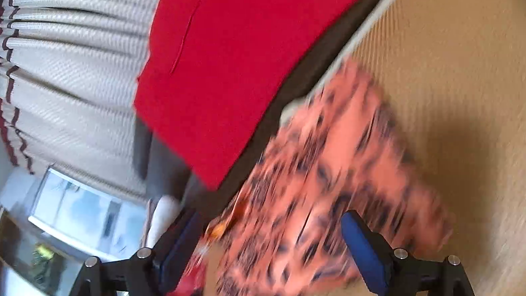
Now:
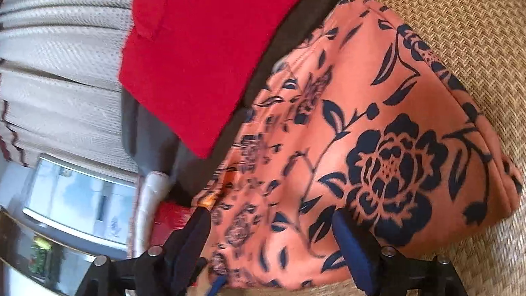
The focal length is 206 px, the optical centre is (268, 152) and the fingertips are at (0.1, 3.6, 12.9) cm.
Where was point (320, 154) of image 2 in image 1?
[314, 199]
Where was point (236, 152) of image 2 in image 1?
[246, 189]
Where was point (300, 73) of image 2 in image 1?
[302, 129]
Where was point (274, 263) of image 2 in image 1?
[278, 280]
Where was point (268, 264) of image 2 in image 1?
[273, 281]
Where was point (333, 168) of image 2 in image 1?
[323, 209]
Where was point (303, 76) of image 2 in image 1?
[305, 133]
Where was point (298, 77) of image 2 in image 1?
[301, 133]
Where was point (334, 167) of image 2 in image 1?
[324, 209]
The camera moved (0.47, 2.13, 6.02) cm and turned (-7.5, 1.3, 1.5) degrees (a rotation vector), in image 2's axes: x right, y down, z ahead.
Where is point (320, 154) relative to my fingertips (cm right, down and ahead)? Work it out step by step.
Same point in image 1: (314, 199)
Lens distortion: too large to triangulate
Estimated depth ~ 16.9 cm
Right of the camera = (x - centre x) * depth / focal length = (320 - 268) * 16.9 / 206 = 4.3 cm
Down from the camera = (y - centre y) * depth / focal length = (154 - 152) * 16.9 / 206 = 0.2 cm
From the fingertips = (right, down, depth) - fingertips = (4.3, 0.2, 16.9) - (0.1, 3.6, 12.9) = (4.2, -3.4, 4.0) cm
Between the fingers? no
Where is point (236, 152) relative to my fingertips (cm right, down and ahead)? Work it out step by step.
Same point in image 1: (246, 189)
Lens distortion: small
With the camera's turn undone = (246, 189) rotated by (7.5, -1.3, -1.5) degrees = (242, 162)
Parallax in y = 162 - 152 = 10 px
Pixels from centre = 162 - 152 = 10 px
Depth = (focal length * move down - pixels from centre * move ahead) / parallax = (206 * 2.13 - 10 * 6.02) / 10 = (438.78 - 60.2) / 10 = 378.58 / 10 = 37.9 cm
Right of the camera ~ -6.0 cm
Down from the camera ~ -0.1 cm
From the fingertips = (right, down, depth) - fingertips = (-6.0, -0.1, 37.9) - (0.1, 3.6, 12.9) = (-6.1, -3.7, 25.0) cm
Between the fingers? no
